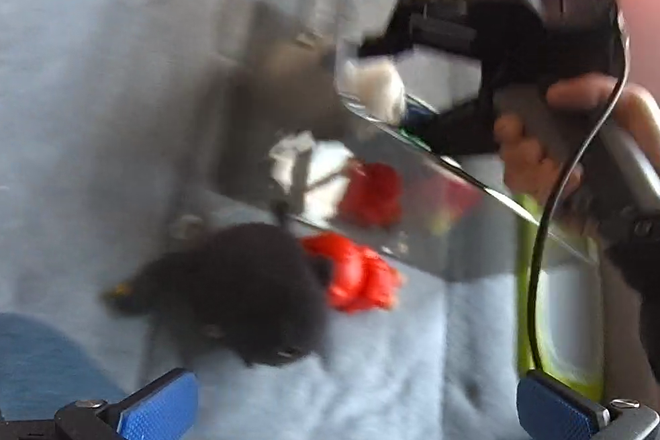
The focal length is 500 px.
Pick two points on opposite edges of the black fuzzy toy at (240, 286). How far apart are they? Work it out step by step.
True size ≈ 12.1 cm
Endpoints: (162, 255), (326, 321)
Apparent size = sqrt((326 - 162)^2 + (321 - 255)^2) = 177 px
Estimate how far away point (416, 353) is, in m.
0.481
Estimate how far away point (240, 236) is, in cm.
31.6
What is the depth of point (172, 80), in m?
0.352
